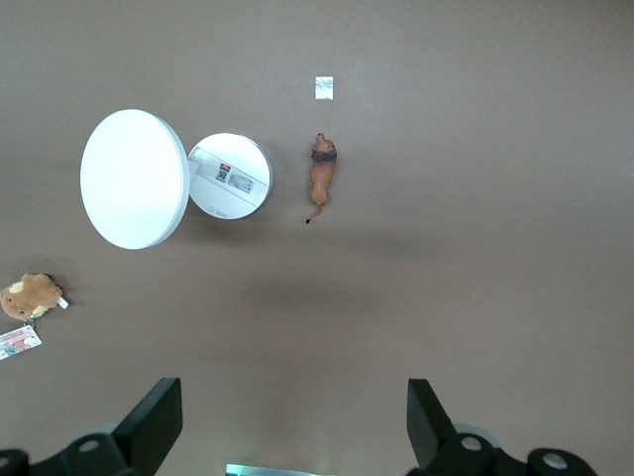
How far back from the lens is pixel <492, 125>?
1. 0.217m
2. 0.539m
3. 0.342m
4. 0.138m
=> 2. 0.539m
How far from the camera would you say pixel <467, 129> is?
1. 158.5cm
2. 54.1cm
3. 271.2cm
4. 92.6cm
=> 2. 54.1cm
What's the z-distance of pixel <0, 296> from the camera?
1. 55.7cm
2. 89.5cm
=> 1. 55.7cm
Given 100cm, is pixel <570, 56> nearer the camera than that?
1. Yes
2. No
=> 1. Yes
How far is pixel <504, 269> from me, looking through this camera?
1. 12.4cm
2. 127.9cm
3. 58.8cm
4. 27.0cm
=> 3. 58.8cm
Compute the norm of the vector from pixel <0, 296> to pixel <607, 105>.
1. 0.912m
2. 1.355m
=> 1. 0.912m
